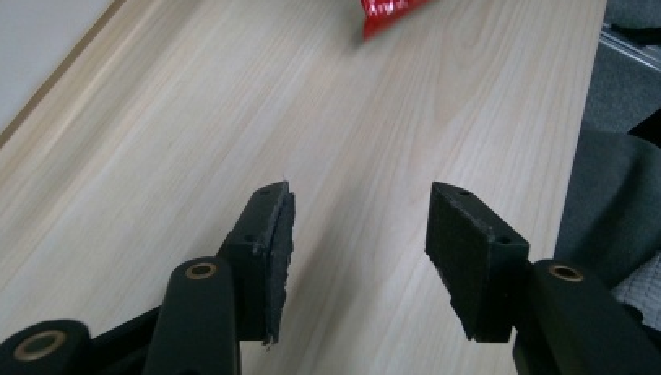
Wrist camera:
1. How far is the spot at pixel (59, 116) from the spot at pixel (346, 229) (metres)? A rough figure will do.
Approximately 0.13 metres.
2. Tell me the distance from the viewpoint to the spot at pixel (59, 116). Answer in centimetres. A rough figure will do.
Approximately 14 centimetres.
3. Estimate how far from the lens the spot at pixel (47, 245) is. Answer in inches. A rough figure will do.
Approximately 5 inches.
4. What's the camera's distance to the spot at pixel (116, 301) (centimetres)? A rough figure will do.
Approximately 13 centimetres.
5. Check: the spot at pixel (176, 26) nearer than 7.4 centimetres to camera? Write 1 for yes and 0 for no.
0
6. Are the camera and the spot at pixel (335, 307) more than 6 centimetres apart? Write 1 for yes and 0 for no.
1
